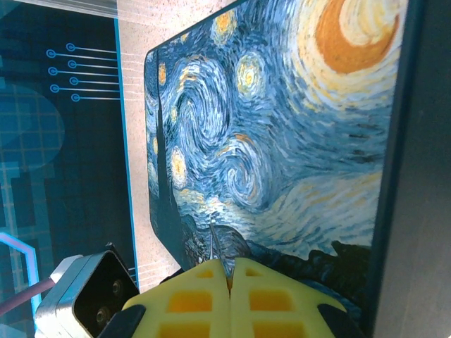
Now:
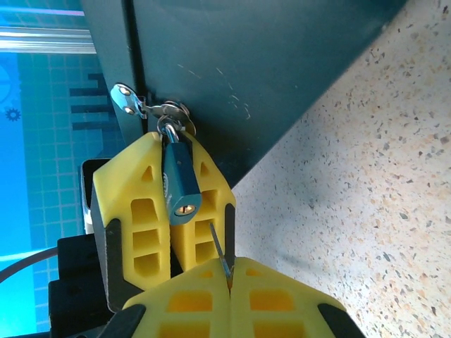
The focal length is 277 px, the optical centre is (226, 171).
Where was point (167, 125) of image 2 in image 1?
moved
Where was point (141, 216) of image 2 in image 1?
out of view
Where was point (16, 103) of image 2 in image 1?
out of view
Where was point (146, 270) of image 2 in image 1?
out of view
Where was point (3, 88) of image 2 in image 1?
out of view
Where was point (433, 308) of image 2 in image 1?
out of view
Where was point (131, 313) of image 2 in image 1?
on the gripper
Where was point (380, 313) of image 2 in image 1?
out of view
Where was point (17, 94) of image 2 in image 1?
out of view
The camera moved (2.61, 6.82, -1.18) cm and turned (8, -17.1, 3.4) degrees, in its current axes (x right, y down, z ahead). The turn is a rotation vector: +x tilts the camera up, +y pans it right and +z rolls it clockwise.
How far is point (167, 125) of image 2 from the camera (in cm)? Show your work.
Match in image 1: it moved, so can't triangulate
Depth by eye ≈ 11.5 cm
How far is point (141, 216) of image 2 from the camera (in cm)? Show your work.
Match in image 1: out of view, so can't triangulate
Depth by eye ≈ 10.8 cm
